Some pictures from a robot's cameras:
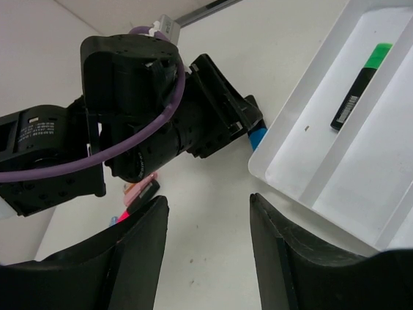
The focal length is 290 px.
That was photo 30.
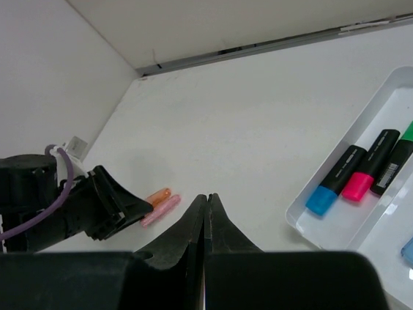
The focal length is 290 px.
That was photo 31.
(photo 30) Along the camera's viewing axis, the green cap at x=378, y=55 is 30.5 cm out.
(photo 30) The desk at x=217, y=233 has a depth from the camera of 37.5 cm.
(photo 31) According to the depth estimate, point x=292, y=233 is 36.4 cm from the camera.
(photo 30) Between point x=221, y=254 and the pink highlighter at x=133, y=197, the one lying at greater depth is the pink highlighter at x=133, y=197.
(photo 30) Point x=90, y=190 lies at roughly 23.9 cm from the camera.
